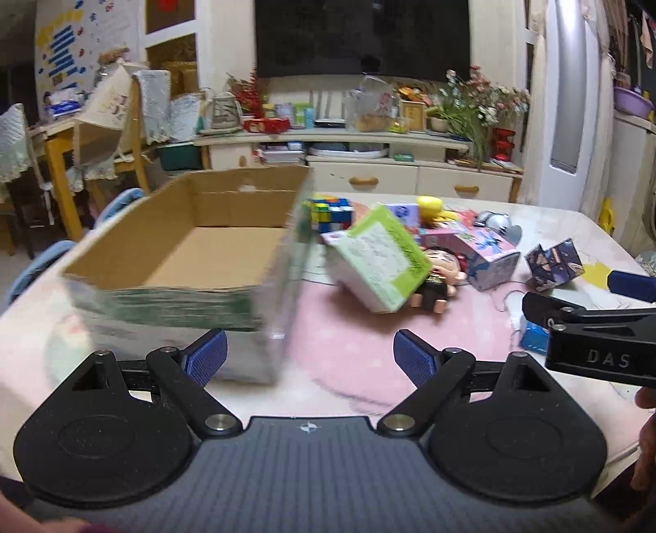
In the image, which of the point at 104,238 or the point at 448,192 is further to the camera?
the point at 448,192

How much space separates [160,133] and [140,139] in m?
0.147

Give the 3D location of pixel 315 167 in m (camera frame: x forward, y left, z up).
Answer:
(1.377, -0.014, 0.425)

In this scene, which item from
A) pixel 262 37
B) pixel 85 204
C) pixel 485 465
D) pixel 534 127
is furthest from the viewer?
pixel 85 204

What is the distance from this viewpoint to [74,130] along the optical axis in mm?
1146

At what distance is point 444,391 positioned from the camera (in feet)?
0.226

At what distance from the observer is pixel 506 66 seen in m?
1.183

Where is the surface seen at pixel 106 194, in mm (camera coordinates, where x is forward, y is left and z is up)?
(1595, 1313, 415)

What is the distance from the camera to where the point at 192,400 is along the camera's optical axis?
0.218 feet

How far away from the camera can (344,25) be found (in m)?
1.218

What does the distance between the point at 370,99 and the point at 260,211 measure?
109.0 cm

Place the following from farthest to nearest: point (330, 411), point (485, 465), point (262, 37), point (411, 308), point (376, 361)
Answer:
1. point (262, 37)
2. point (411, 308)
3. point (376, 361)
4. point (330, 411)
5. point (485, 465)

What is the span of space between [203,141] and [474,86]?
143.2cm

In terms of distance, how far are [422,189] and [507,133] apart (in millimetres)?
648

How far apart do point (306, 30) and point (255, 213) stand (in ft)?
4.646

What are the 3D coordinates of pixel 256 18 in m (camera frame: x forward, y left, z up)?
(1.244, 0.304, 1.301)

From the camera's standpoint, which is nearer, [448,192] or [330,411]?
[330,411]

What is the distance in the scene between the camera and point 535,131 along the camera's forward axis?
110.4 centimetres

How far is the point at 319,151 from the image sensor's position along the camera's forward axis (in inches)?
55.04

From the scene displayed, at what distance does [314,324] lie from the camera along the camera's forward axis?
255 mm

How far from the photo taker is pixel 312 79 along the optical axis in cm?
143.8

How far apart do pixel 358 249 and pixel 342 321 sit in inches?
2.74

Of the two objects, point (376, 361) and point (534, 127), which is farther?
point (534, 127)
